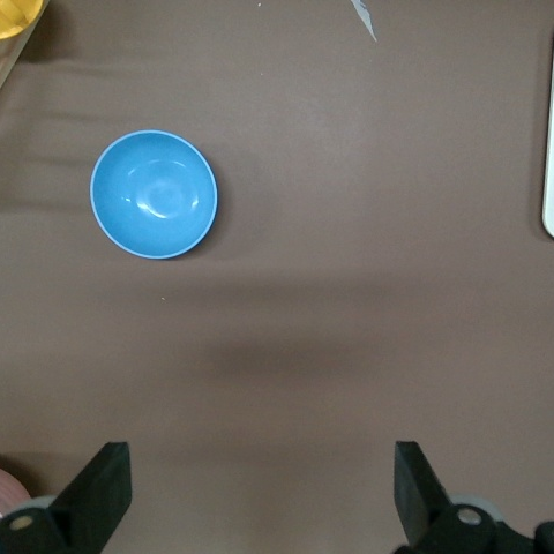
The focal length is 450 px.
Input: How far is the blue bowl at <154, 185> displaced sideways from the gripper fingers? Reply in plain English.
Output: 14.8 cm to the left.
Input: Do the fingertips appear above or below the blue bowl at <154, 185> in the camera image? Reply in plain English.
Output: The fingertips appear below the blue bowl at <154, 185> in the camera image.
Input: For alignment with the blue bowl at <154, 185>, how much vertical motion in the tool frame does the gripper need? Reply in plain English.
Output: 14.2 cm up in the wrist view.
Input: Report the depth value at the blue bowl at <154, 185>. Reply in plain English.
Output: About 50.8 cm from the camera.
